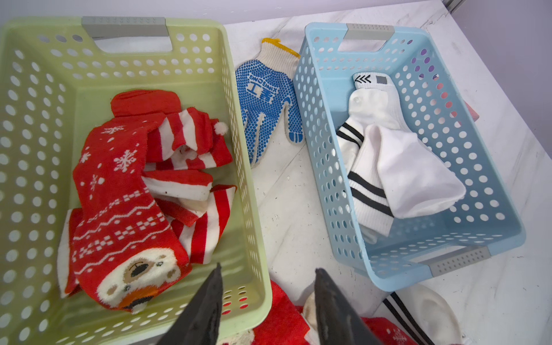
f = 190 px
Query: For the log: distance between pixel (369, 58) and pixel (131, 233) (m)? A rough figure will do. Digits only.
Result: 0.39
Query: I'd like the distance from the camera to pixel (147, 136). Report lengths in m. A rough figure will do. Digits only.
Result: 0.21
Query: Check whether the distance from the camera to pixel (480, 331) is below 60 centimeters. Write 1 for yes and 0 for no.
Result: 1
